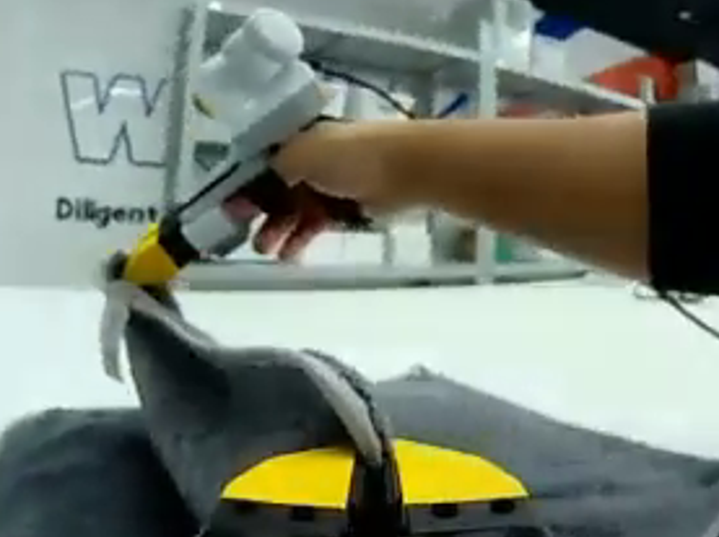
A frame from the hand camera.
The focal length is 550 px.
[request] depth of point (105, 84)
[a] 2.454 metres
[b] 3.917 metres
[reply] a
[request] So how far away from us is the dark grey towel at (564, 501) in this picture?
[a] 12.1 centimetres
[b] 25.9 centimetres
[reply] b
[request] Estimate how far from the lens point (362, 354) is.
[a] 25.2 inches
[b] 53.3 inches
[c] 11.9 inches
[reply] a
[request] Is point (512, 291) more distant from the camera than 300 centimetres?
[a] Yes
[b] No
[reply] b
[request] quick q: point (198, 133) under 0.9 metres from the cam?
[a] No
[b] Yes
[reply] a
